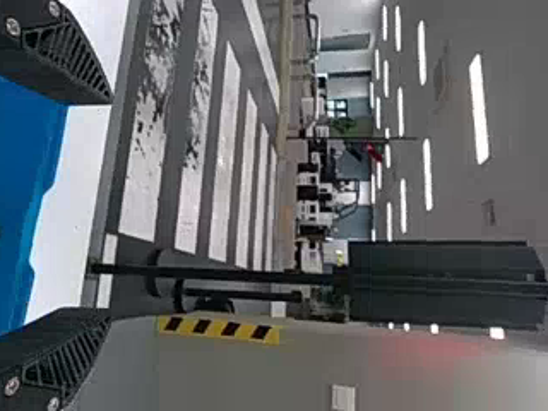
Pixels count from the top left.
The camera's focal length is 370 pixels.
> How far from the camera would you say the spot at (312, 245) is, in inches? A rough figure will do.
392
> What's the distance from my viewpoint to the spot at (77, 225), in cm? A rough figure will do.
52
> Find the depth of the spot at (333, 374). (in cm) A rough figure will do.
212
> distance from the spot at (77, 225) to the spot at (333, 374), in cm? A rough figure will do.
194
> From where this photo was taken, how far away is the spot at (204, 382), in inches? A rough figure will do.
87
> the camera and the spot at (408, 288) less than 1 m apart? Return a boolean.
False
